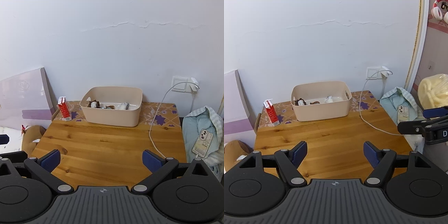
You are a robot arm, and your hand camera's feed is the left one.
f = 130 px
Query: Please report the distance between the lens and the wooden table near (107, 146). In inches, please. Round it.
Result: Roughly 20 in from the viewpoint.
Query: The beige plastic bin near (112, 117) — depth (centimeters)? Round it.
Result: It's about 55 cm away.
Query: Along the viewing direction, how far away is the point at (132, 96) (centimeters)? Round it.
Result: Depth: 66 cm.
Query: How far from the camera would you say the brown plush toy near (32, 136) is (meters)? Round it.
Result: About 0.78 m from the camera.
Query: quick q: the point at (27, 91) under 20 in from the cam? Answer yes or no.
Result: No.
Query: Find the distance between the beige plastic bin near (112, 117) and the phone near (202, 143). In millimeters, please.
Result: About 448 mm.
